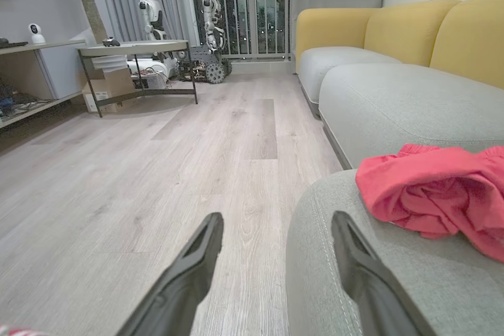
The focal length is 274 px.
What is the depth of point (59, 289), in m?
0.71
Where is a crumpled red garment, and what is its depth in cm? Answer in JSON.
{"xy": [444, 198], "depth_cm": 28.6}
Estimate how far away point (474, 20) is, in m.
1.22
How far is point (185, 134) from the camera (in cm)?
171.6
